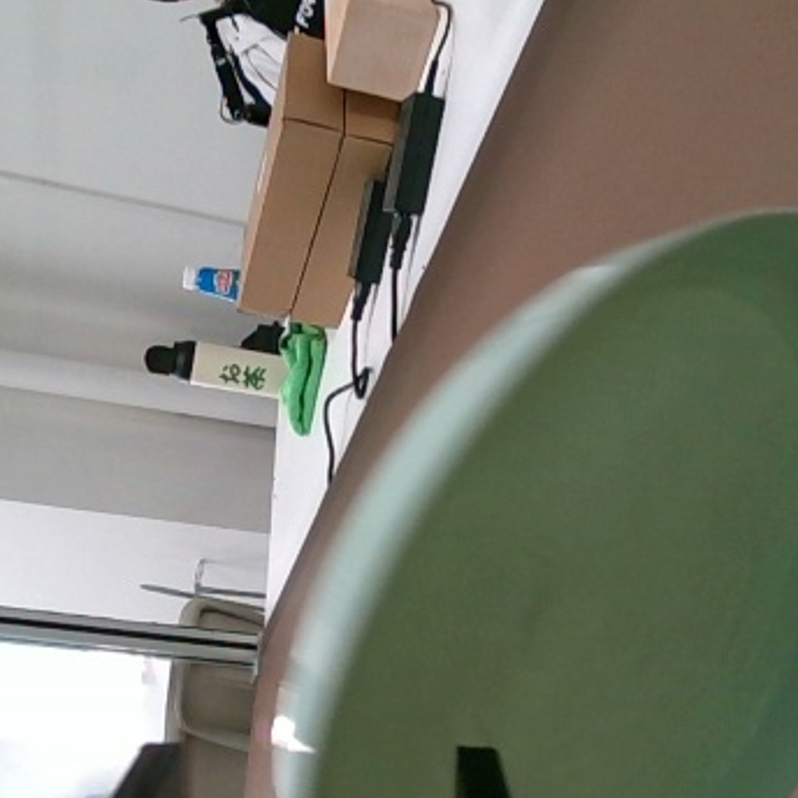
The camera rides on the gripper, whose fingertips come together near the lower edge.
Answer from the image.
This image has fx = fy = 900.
How far do the arm's fingertips sit from the pale green plate at (x=613, y=564) (cm)?
around 7.1 centimeters

